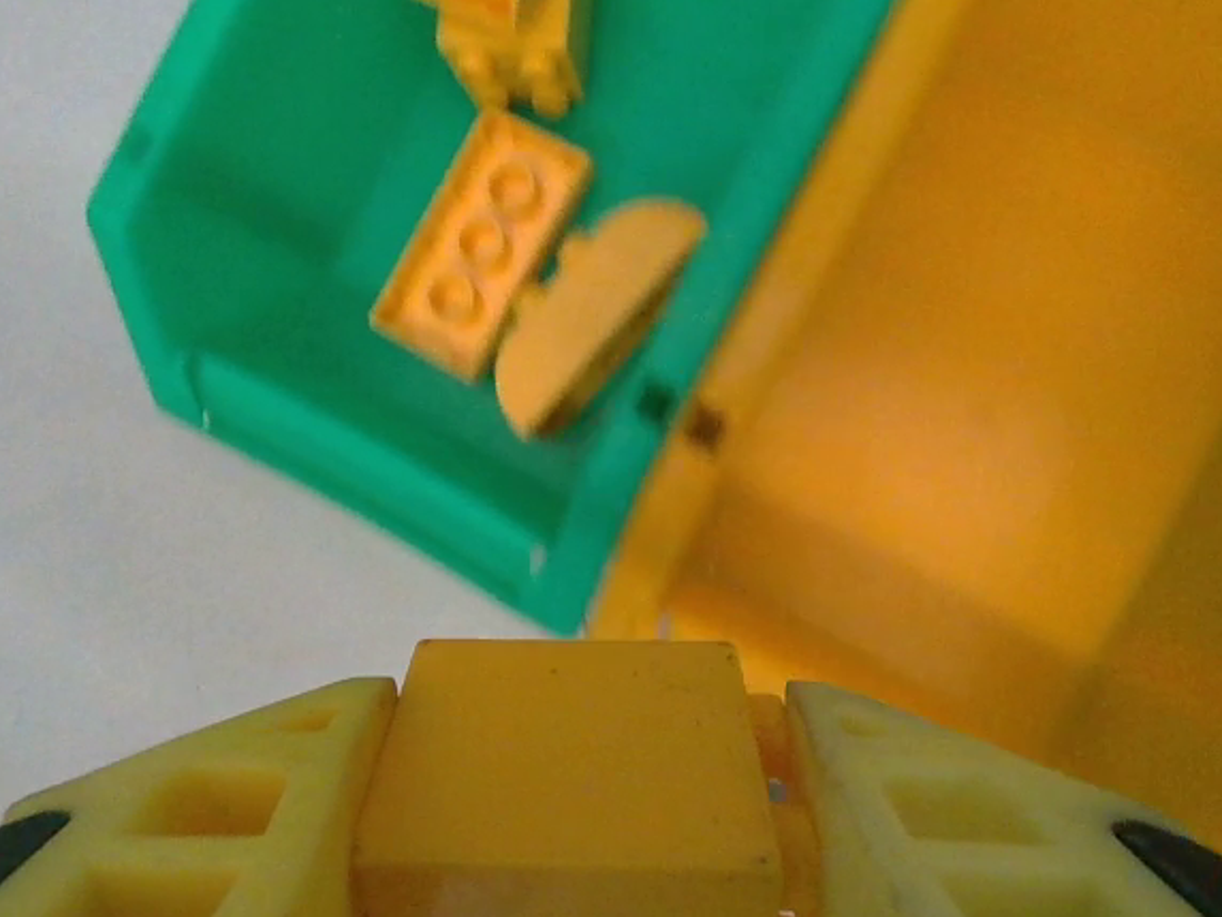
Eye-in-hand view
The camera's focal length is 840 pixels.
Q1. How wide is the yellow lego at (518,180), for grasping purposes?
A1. Looks like 3.2 centimeters.

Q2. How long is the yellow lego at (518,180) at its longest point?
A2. Maybe 6.5 centimeters.

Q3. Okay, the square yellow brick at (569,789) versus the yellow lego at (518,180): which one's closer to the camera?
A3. The square yellow brick is closer to the camera.

